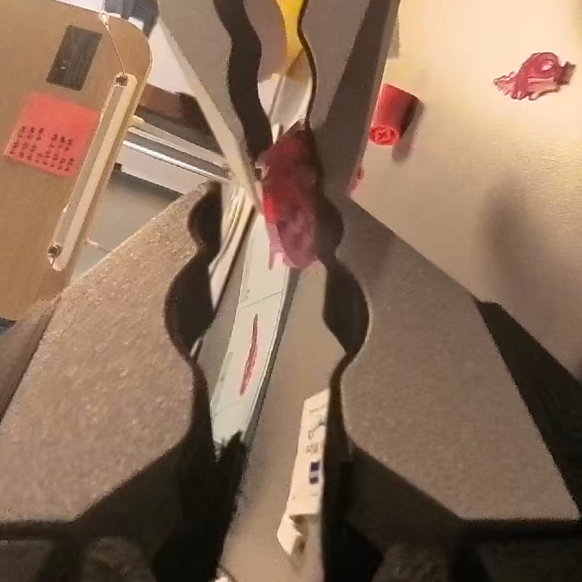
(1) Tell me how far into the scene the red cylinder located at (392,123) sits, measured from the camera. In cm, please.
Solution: 26.4 cm
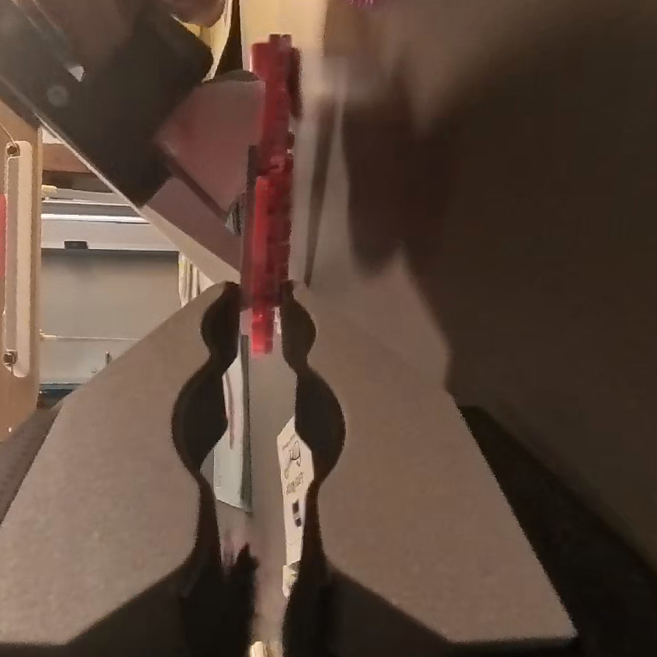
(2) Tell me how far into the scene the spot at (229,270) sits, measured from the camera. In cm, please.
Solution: 20.4 cm
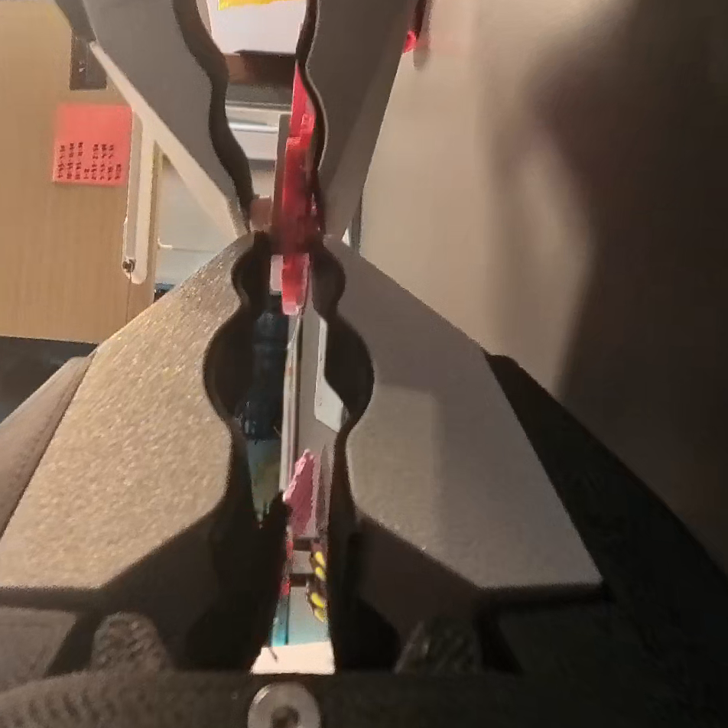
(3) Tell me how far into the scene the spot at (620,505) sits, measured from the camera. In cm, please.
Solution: 8.0 cm
